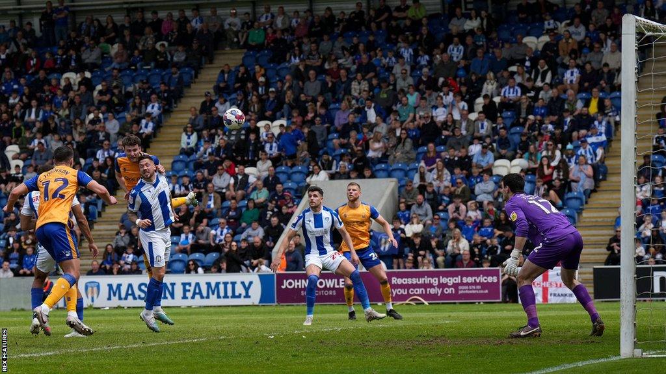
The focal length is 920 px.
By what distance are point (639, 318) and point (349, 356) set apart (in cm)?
718

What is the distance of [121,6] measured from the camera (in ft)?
136

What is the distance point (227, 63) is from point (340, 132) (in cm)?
769

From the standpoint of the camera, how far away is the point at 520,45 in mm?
31828

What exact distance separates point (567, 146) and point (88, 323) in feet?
52.1

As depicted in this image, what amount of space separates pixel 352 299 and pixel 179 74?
876 inches

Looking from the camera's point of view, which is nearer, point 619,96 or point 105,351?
point 105,351

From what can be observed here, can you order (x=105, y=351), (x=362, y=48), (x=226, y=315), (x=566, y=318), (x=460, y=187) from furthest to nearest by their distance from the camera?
(x=362, y=48), (x=460, y=187), (x=226, y=315), (x=566, y=318), (x=105, y=351)

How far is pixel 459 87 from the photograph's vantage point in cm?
3145

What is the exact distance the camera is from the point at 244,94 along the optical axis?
34.2 m

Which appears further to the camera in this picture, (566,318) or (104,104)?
(104,104)

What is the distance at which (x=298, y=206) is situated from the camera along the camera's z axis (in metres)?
29.0

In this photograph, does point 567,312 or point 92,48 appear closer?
point 567,312

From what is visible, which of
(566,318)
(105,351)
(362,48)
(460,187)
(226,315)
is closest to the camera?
(105,351)

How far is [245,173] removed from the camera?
30.8 m

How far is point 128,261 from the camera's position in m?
28.7

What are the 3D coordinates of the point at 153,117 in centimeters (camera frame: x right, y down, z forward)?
(-695, -271, 3553)

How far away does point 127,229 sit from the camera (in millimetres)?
30641

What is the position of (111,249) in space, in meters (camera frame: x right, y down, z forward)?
(-7.04, 1.97, 29.14)

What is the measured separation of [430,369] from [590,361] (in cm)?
166

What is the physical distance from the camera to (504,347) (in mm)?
10672

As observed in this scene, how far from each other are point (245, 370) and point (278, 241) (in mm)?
18557

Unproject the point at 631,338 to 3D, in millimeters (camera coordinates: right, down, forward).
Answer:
(3106, 1582, 9547)
